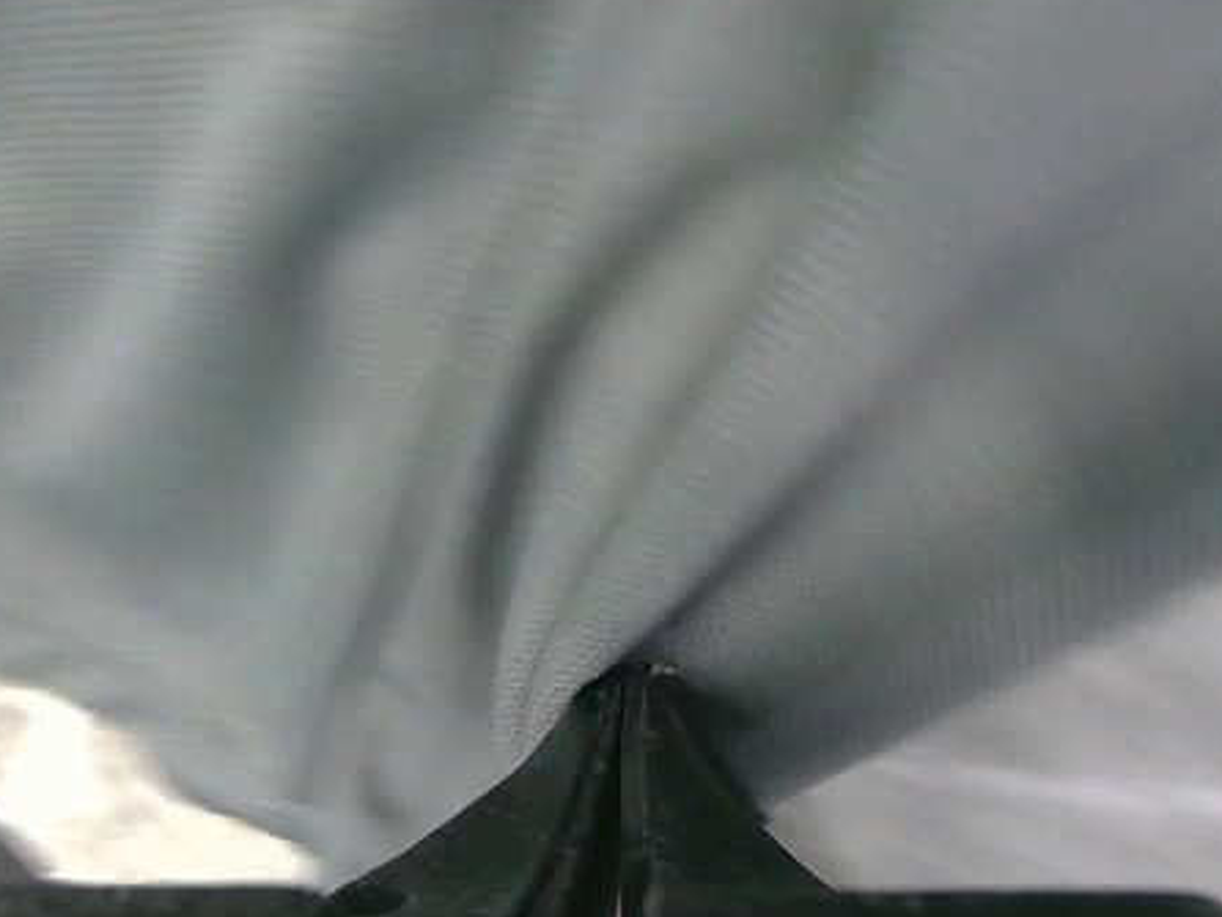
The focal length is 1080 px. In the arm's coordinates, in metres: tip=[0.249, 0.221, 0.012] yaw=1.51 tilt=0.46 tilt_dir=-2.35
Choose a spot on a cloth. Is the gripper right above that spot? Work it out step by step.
Cloth: at (383, 328)
Going straight down, the gripper lands at: (643, 676)
Offset right in the image ≈ -0.040 m
Offset up in the image ≈ 0.046 m
Image right, in the arm's axes = (cos(yaw), sin(yaw)) = (cos(1.51), sin(1.51)) = (0.061, 0.998)
Image up, in the arm's axes = (-sin(yaw), cos(yaw)) = (-0.998, 0.061)
Move = offset right * image right + offset up * image up = -0.040 * (0.061, 0.998) + 0.046 * (-0.998, 0.061) = (-0.048, -0.037) m
Target = tip + move = (0.249, 0.221) + (-0.048, -0.037) = (0.201, 0.184) m
Length of the move = sqrt((-0.048)^2 + (-0.037)^2) = 0.061 m
Lined up (within 0.02 m)? 0.061 >= 0.02, so no
